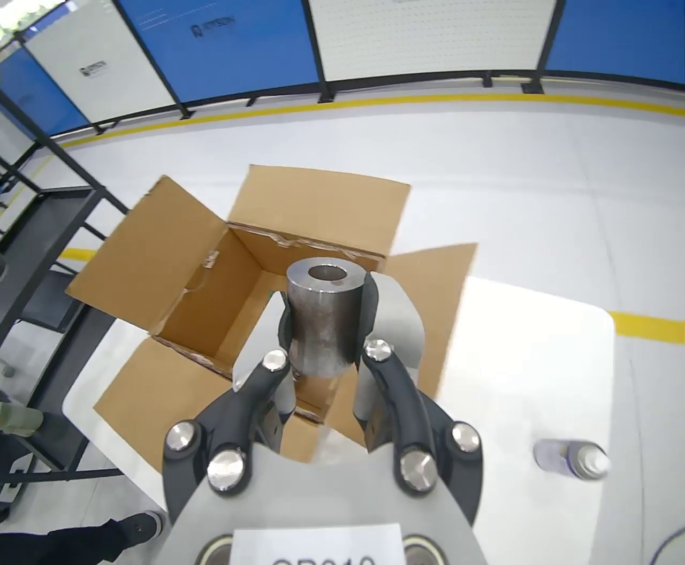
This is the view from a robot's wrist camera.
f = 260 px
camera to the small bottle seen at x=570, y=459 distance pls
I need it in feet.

Approx. 0.9 ft.

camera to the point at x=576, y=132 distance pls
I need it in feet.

Approx. 4.6 ft.

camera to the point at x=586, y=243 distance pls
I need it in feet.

Approx. 3.5 ft.

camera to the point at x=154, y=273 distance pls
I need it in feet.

Approx. 1.3 ft.

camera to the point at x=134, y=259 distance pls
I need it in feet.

Approx. 1.3 ft.

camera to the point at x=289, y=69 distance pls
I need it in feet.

Approx. 6.4 ft.

